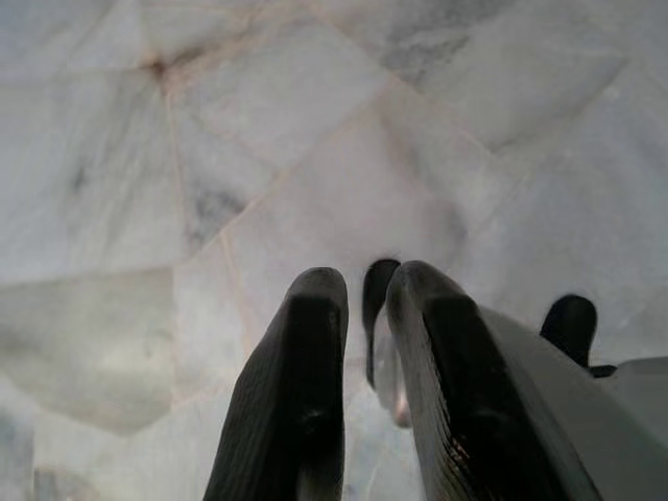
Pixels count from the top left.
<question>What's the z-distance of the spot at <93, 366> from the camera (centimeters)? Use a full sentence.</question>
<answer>The distance from the camera to the spot at <93, 366> is 65.8 cm.</answer>
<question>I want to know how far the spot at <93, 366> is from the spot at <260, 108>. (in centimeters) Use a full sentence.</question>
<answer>The actual distance between the spot at <93, 366> and the spot at <260, 108> is close to 47.5 cm.</answer>
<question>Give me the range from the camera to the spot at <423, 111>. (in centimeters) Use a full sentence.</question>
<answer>The camera sees the spot at <423, 111> at a depth of 64.0 cm.</answer>
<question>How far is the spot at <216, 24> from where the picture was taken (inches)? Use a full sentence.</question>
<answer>Measured from the camera, the spot at <216, 24> is 25.9 in away.</answer>
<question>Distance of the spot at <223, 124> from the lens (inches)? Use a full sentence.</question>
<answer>The spot at <223, 124> appears at a camera distance of 25.8 in.</answer>
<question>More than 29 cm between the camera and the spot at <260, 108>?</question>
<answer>yes</answer>
